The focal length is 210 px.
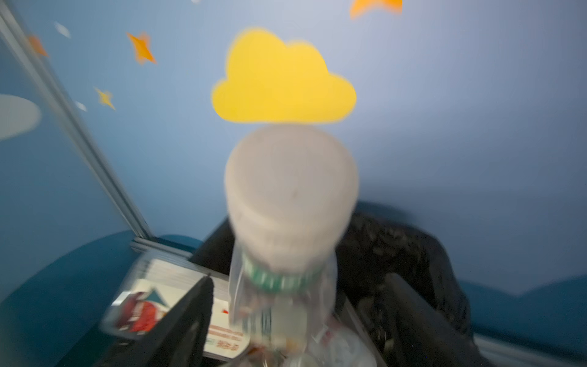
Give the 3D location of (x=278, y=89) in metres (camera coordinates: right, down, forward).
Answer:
(-0.025, -0.115, 0.319)

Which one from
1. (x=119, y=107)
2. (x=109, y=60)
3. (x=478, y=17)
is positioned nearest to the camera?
(x=478, y=17)

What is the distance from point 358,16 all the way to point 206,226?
567mm

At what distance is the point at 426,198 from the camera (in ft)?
1.070

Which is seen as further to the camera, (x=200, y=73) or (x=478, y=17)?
(x=200, y=73)

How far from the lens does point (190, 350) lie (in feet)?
0.262

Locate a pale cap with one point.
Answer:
[290, 203]

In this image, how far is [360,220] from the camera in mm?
285

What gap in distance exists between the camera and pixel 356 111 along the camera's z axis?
0.971ft

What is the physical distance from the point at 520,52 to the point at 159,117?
56.6 centimetres

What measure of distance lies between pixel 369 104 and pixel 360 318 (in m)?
0.286

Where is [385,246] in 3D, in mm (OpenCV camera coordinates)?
(120, 96, 271)

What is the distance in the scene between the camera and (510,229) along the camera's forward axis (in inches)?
12.06

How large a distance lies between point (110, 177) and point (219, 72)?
0.532 m

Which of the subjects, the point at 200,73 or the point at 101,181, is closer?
the point at 200,73

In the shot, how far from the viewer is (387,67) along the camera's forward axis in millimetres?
258

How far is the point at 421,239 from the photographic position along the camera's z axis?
0.824 feet

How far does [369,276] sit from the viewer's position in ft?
1.012
